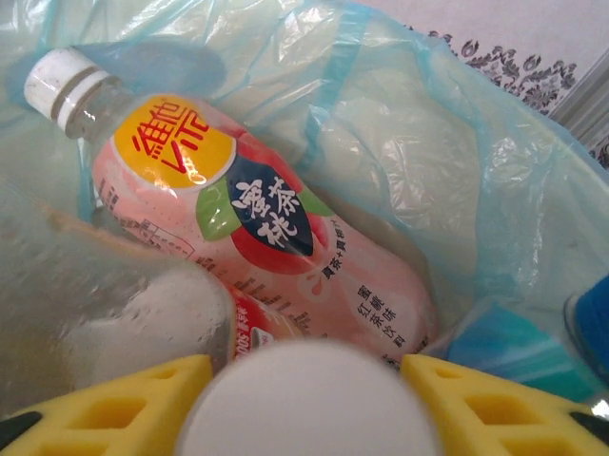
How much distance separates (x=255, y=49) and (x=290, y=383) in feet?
0.52

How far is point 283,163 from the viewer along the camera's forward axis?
163 millimetres

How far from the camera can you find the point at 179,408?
0.07m

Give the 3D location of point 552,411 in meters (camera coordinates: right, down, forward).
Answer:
(0.043, 0.031, 0.064)

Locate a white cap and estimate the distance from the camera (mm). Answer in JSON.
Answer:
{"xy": [309, 413], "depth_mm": 66}

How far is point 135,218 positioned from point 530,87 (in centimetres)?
36.6

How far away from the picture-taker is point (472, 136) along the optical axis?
148mm

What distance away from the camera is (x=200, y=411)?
66mm

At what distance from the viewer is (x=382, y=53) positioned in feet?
0.53

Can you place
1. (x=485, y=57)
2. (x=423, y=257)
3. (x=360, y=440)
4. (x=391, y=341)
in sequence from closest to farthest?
(x=360, y=440), (x=391, y=341), (x=423, y=257), (x=485, y=57)

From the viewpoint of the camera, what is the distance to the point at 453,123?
15.4 cm

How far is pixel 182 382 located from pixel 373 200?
13.7 cm

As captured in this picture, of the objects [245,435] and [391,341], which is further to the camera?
[391,341]

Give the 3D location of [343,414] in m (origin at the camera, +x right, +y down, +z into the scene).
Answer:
(0.007, 0.033, 0.066)

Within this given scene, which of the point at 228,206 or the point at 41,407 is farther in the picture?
the point at 228,206

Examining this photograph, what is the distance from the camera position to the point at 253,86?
18.5cm

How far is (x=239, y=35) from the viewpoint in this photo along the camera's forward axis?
176 millimetres

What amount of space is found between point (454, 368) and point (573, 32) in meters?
0.35
